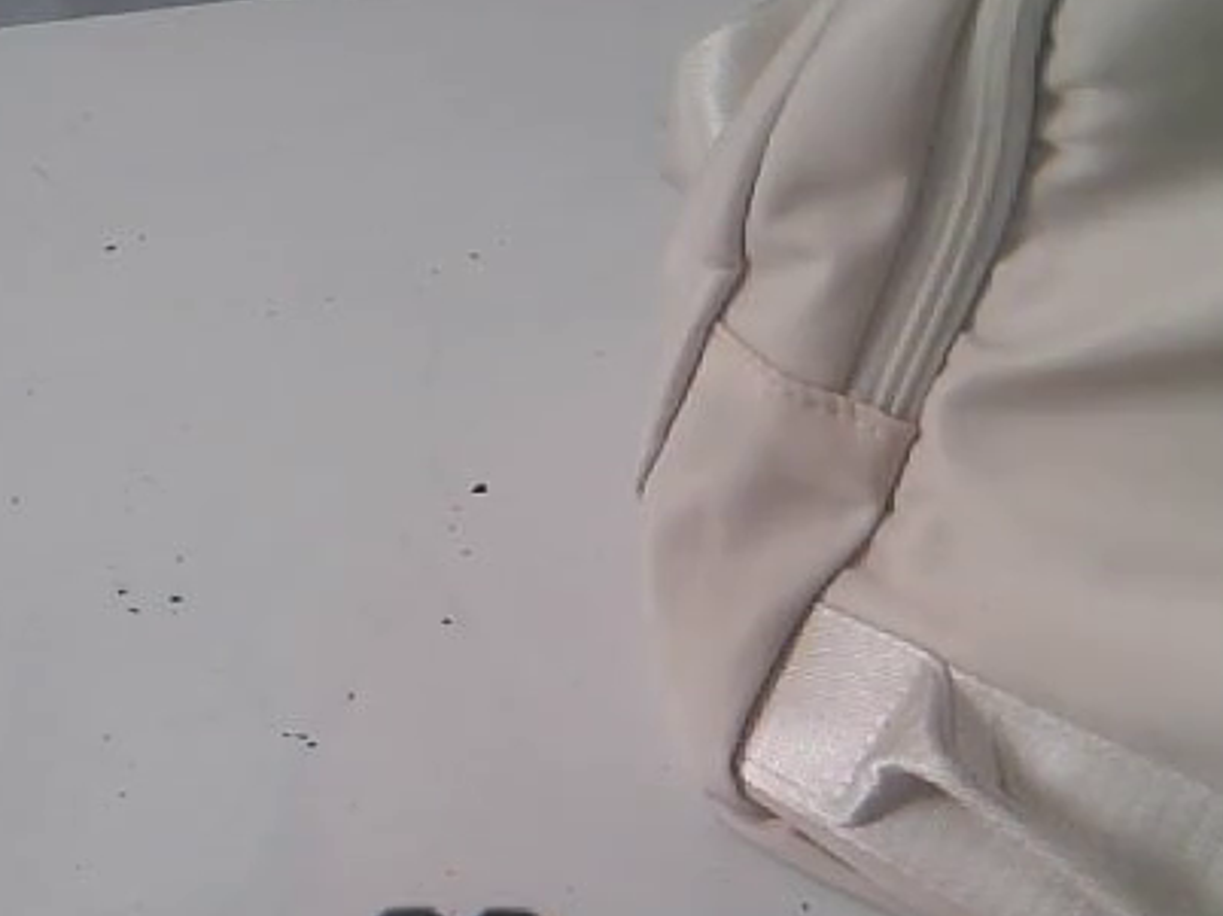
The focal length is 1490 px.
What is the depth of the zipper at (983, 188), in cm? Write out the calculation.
Physical span ≈ 1.5 cm
Endpoints: (928, 170), (1014, 199)
Span in pixels = √((1014 − 928)² + (199 − 170)²) = 91 px
Depth = focal length × physical span ÷ span in pixels = 1490 × 1.5 ÷ 91 = 24.6 cm
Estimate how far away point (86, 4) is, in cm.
71.8
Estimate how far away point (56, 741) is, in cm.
33.1
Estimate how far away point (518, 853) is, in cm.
29.4
